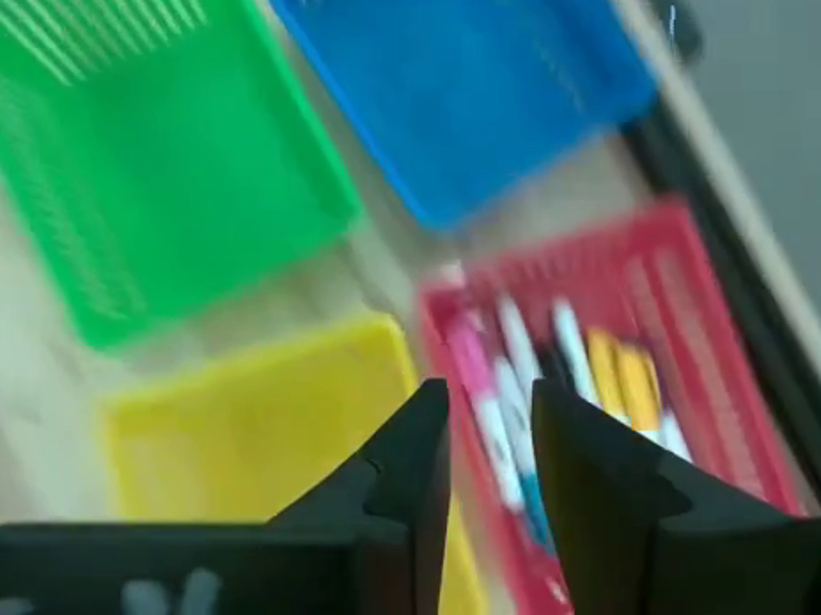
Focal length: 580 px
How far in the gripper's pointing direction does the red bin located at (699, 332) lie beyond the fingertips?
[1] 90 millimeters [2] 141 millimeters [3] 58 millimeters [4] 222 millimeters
2
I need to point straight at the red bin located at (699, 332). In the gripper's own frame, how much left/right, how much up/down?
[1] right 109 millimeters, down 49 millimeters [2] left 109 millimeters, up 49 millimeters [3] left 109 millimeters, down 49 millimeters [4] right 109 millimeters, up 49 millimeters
1
